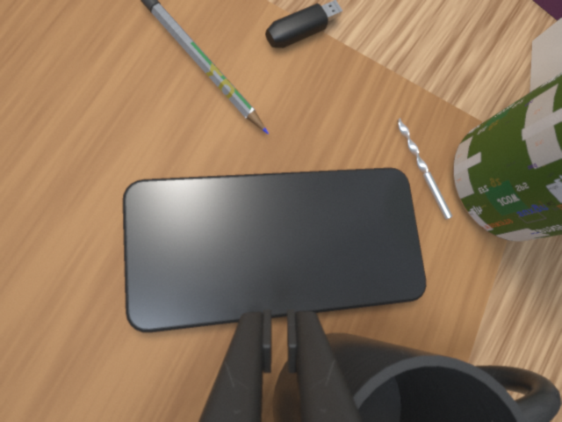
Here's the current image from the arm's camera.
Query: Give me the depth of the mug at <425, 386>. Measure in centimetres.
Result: 17.3 centimetres
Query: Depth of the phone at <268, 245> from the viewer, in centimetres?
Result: 20.1 centimetres
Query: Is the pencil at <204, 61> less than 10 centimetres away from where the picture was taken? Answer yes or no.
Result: no
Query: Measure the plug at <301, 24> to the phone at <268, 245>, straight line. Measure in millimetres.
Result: 127 millimetres
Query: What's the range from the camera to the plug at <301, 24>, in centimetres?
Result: 22.7 centimetres
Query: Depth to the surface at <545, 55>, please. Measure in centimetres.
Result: 25.4 centimetres
